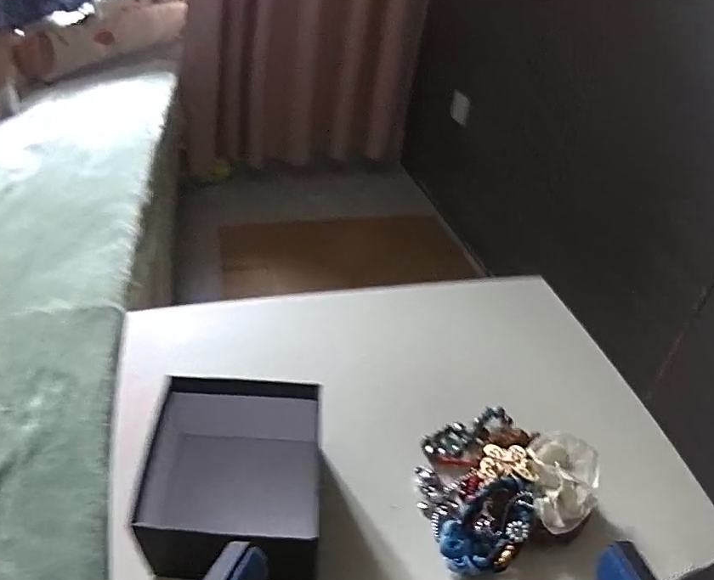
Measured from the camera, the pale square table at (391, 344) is 46.1 centimeters away.
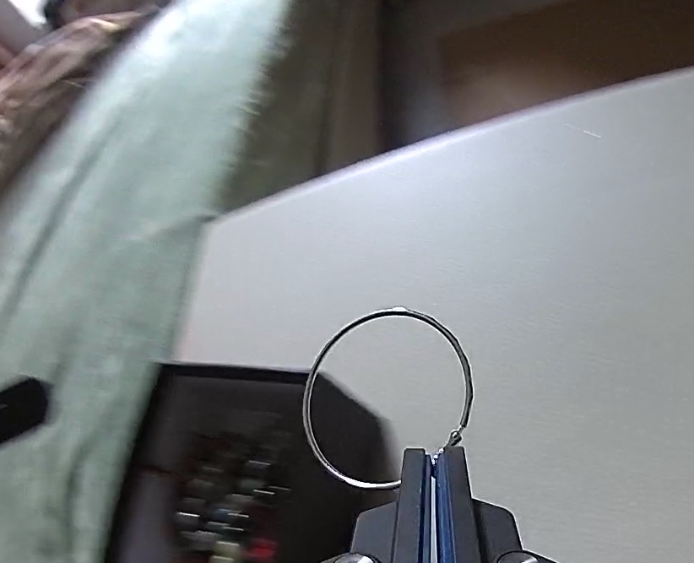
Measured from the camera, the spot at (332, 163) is 75.4 centimeters away.
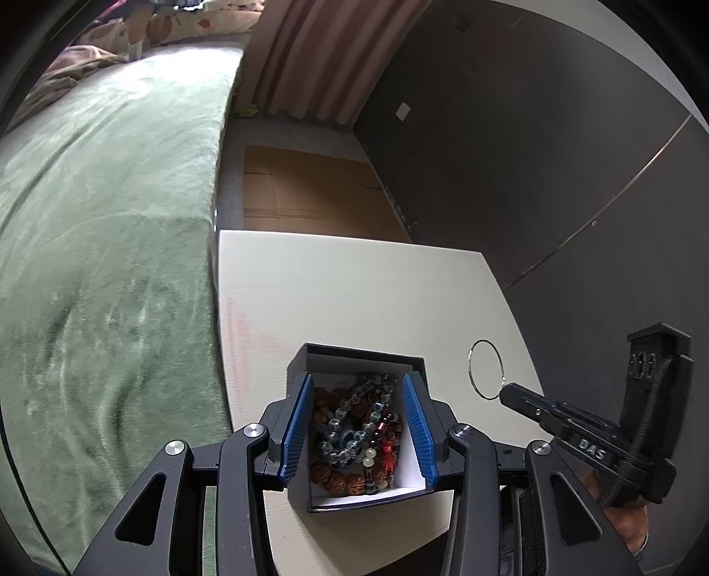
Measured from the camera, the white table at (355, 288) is 30.7 centimeters away.
